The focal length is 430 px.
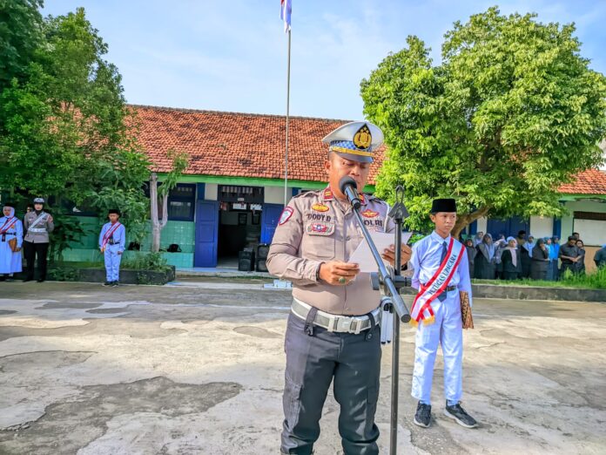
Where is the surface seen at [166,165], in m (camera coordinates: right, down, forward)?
(-4.25, -1.94, 13.44)

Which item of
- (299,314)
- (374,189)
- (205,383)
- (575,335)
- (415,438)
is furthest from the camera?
(374,189)

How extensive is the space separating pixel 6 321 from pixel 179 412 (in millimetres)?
4035

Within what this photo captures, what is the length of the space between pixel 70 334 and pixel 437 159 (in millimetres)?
8399

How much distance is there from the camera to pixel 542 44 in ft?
30.8

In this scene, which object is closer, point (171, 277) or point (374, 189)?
point (171, 277)

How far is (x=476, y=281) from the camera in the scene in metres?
11.2

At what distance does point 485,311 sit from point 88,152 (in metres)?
10.1

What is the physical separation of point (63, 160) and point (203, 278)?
4803 mm

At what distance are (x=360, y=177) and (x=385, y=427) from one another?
191 cm

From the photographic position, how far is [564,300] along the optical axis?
10789 millimetres

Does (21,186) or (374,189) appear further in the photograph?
(374,189)

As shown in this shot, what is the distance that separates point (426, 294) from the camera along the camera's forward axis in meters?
3.33

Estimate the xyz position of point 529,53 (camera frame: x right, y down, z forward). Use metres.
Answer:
(4.91, -3.76, 9.31)

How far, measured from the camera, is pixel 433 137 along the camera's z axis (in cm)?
1008

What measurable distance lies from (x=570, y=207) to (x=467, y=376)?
14084mm

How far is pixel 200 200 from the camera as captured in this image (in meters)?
14.5

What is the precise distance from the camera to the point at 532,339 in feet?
20.0

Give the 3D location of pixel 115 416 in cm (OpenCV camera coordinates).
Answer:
(-134, 134, 307)

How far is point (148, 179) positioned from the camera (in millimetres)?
12094

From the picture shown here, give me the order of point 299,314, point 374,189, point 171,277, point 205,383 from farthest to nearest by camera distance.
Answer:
point 374,189 > point 171,277 > point 205,383 > point 299,314

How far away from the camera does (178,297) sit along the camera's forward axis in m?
8.54

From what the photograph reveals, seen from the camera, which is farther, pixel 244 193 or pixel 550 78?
pixel 244 193
